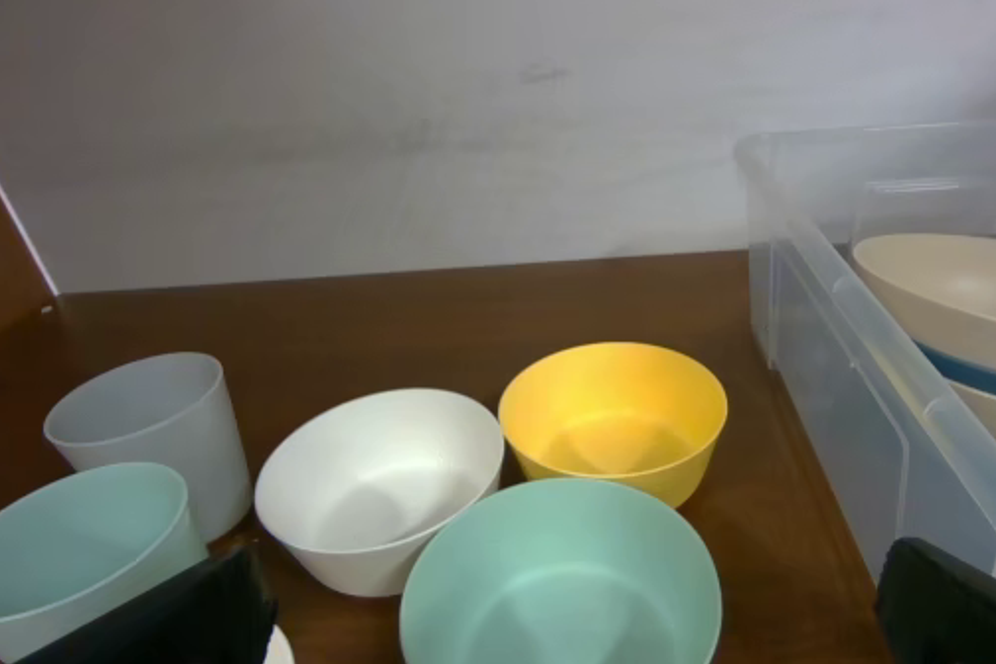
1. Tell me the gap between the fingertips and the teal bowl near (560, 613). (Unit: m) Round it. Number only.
0.20
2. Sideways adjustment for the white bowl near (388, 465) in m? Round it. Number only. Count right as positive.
-0.11
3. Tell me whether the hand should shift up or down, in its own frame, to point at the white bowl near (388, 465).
down
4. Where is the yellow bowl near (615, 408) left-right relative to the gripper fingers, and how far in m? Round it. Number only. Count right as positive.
0.02
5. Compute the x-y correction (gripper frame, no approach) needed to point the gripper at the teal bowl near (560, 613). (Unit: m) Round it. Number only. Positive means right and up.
(-0.01, -0.15)
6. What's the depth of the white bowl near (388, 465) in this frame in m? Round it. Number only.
0.36
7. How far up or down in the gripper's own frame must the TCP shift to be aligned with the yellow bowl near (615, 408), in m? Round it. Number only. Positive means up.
-0.14
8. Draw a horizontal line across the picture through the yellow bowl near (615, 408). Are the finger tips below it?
yes
